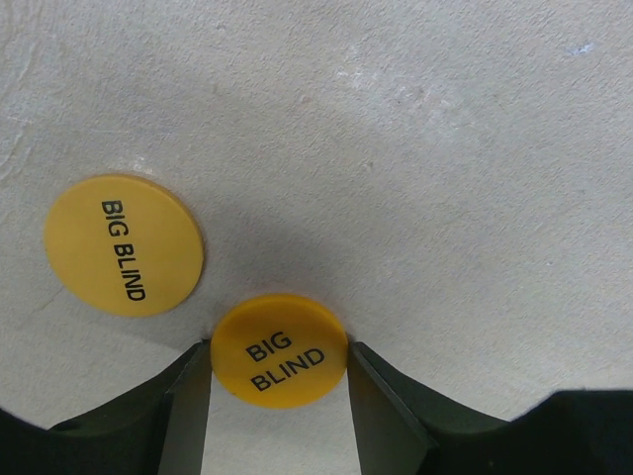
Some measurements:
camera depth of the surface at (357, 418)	12.0 centimetres
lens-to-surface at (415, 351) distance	15.8 centimetres
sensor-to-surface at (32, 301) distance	13.6 centimetres
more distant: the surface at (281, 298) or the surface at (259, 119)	the surface at (281, 298)
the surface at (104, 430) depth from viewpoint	6.2 centimetres
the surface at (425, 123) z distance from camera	12.3 centimetres
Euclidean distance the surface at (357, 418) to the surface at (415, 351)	4.6 centimetres
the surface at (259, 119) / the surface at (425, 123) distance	4.6 centimetres
